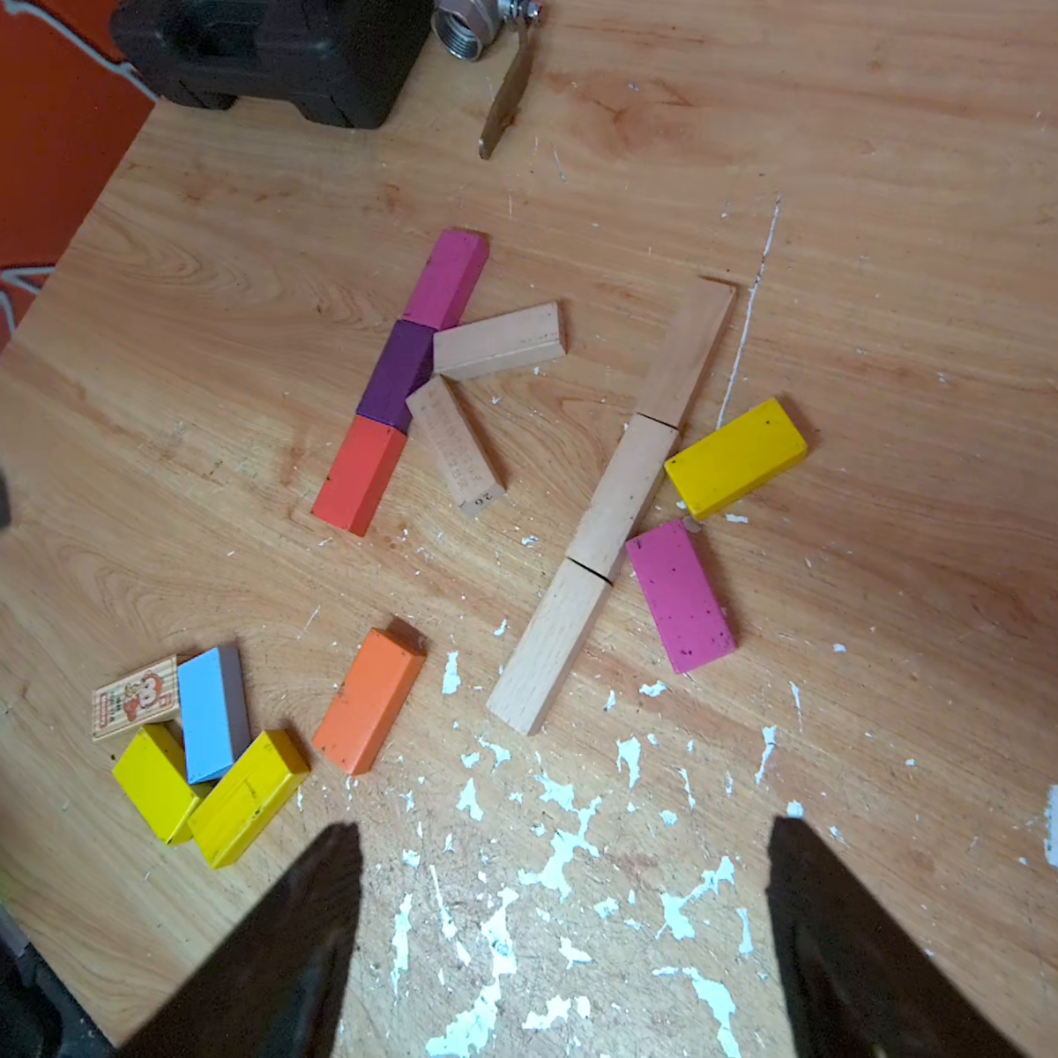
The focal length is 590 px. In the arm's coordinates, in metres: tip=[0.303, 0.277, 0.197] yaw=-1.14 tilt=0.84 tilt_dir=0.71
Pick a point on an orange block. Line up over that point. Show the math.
Orange block: pixel (371, 699)
Spot straight below the gripper: (688, 781)
Error right in the image: about -0.153 m
Error up in the image: about 0.032 m
Image right, in the arm's axes = (cos(yaw), sin(yaw)) = (cos(-1.14), sin(-1.14)) = (0.418, -0.909)
Image up, in the arm's axes = (-sin(yaw), cos(yaw)) = (0.909, 0.418)
Move = error right * image right + error up * image up = -0.153 * (0.418, -0.909) + 0.032 * (0.909, 0.418) = (-0.035, 0.152) m
Goal = tip + move = (0.303, 0.277) + (-0.035, 0.152) = (0.268, 0.429) m
Distance to move = sqrt((-0.035)^2 + 0.152^2) = 0.156 m
Lined up to begin with (within 0.02 m)? 0.156 >= 0.02, so no
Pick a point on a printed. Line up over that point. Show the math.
Printed: pixel (133, 699)
Spot straight below the gripper: (688, 781)
Error right in the image: about -0.306 m
Error up in the image: about 0.033 m
Image right, in the arm's axes = (cos(yaw), sin(yaw)) = (cos(-1.14), sin(-1.14)) = (0.418, -0.909)
Image up, in the arm's axes = (-sin(yaw), cos(yaw)) = (0.909, 0.418)
Move = error right * image right + error up * image up = -0.306 * (0.418, -0.909) + 0.033 * (0.909, 0.418) = (-0.098, 0.292) m
Goal = tip + move = (0.303, 0.277) + (-0.098, 0.292) = (0.205, 0.569) m
Distance to move = sqrt((-0.098)^2 + 0.292^2) = 0.308 m
Lined up to begin with (within 0.02 m)? 0.308 >= 0.02, so no
